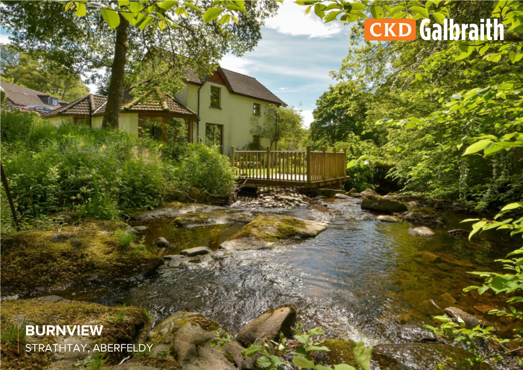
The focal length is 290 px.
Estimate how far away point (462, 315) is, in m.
3.11
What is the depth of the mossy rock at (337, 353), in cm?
250.4
